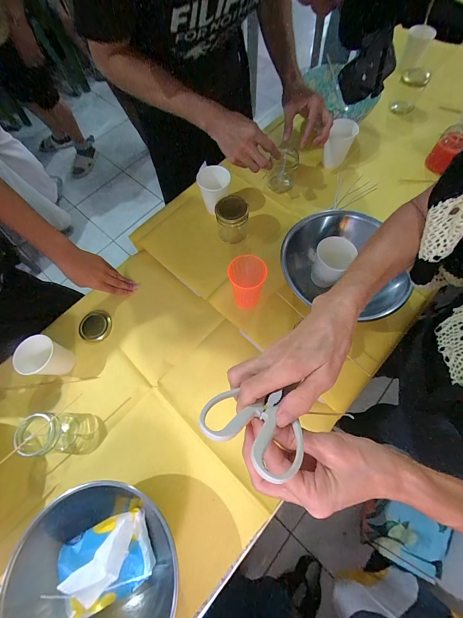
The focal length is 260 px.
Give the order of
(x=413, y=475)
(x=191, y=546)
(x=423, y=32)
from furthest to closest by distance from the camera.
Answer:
(x=423, y=32)
(x=191, y=546)
(x=413, y=475)

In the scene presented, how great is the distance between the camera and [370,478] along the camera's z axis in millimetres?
204

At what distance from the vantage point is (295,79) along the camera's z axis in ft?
2.036

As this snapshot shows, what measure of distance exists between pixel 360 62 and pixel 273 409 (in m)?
0.455

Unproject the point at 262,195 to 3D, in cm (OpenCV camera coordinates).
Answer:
(7.8, -28.5, 64.7)

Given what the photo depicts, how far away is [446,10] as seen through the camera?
0.756 meters

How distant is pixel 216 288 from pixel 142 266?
0.650 ft

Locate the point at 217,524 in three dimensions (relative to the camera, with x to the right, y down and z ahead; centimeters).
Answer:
(-2.4, 36.4, 43.7)

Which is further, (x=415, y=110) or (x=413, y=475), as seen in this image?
(x=415, y=110)

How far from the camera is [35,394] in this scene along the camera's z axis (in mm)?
533

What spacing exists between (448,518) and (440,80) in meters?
1.293

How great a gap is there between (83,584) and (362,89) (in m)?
0.788

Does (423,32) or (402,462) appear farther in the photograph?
(423,32)

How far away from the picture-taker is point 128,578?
37.7 centimetres

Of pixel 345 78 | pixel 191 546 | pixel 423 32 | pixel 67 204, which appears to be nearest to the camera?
pixel 345 78

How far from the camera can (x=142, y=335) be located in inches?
22.38

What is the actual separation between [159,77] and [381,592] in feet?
4.151

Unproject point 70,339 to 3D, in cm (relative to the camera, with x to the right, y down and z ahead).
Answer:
(-35.4, 6.7, 56.6)

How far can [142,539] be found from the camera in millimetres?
405

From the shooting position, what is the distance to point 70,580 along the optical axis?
360 mm

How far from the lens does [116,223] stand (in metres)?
1.461

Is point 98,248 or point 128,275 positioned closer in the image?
point 128,275

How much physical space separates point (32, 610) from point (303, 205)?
0.895 meters
